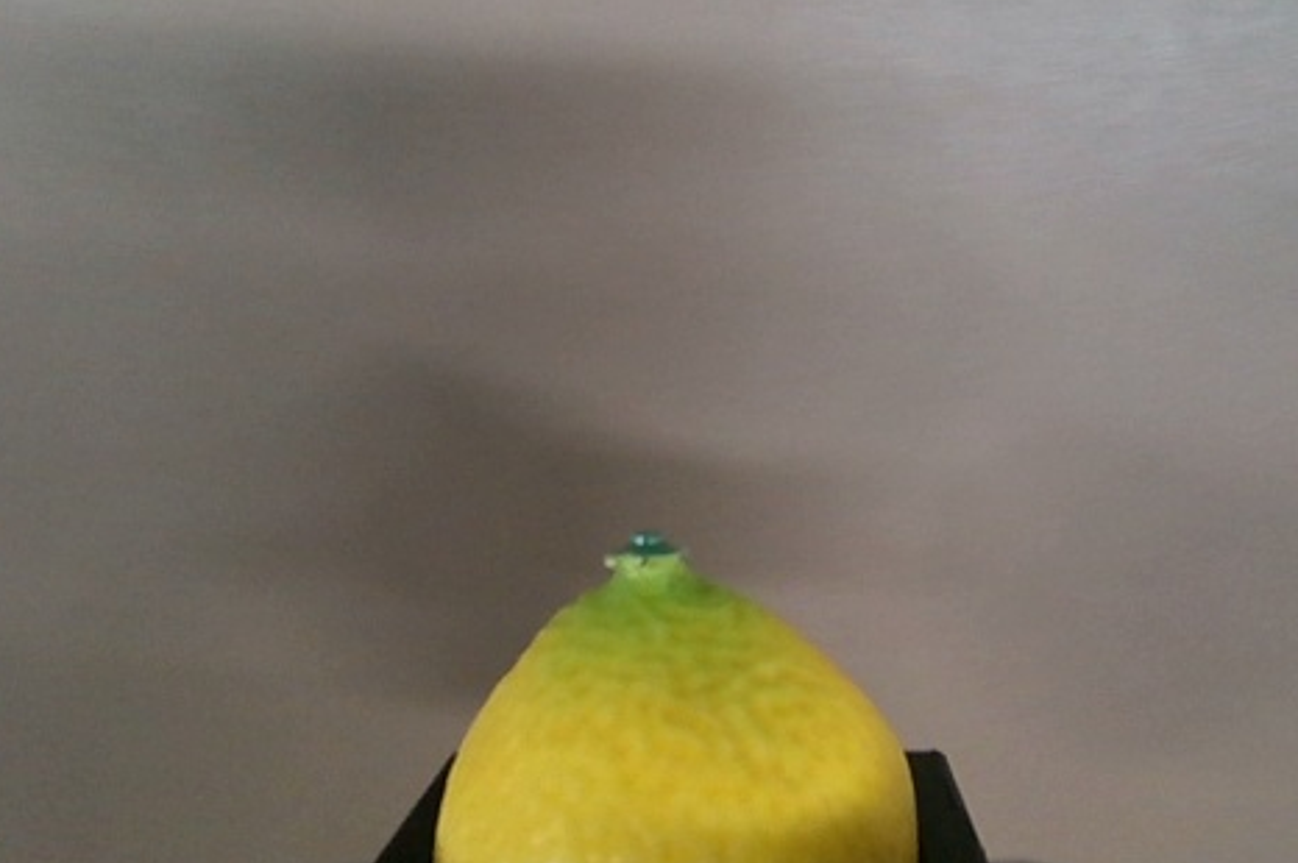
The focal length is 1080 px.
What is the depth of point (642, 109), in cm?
23.2
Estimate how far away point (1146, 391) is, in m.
0.25
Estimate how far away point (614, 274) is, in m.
0.24
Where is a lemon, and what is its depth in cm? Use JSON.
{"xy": [681, 828], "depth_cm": 10.6}
